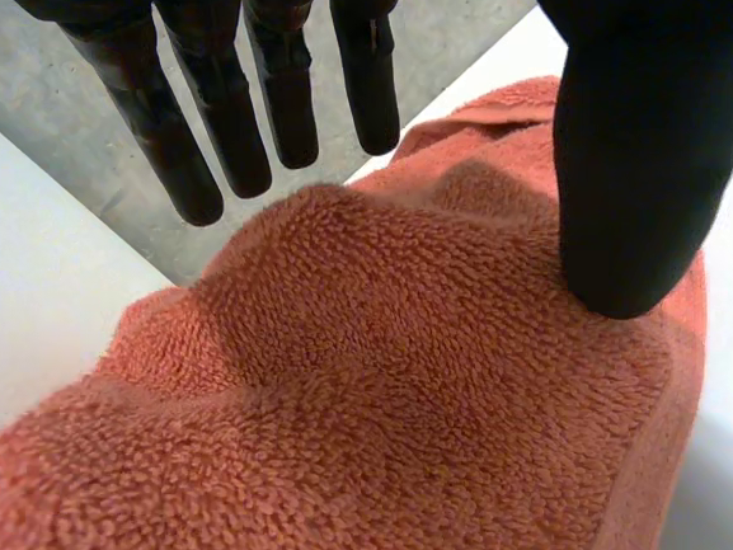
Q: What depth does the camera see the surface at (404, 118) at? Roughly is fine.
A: 52 centimeters.
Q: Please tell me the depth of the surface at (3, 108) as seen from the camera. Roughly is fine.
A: 42 centimeters.
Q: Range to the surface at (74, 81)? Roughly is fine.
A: 43 centimeters.
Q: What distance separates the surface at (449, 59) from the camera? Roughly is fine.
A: 51 centimeters.
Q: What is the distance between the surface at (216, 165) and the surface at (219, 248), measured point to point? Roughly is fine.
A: 8 centimeters.
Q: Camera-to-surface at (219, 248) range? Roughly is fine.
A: 50 centimeters.
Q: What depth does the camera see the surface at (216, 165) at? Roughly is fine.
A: 48 centimeters.
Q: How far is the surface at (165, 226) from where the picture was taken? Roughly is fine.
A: 48 centimeters.
